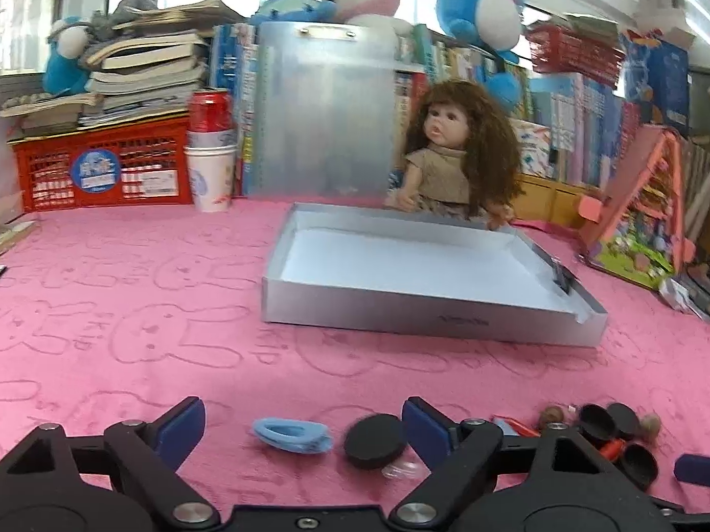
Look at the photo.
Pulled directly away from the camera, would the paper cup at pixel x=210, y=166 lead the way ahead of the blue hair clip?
Yes
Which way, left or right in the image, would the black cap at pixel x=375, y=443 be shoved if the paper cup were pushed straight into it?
Right
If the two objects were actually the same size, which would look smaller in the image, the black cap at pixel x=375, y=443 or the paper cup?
The paper cup
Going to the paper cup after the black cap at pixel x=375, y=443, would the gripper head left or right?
Left
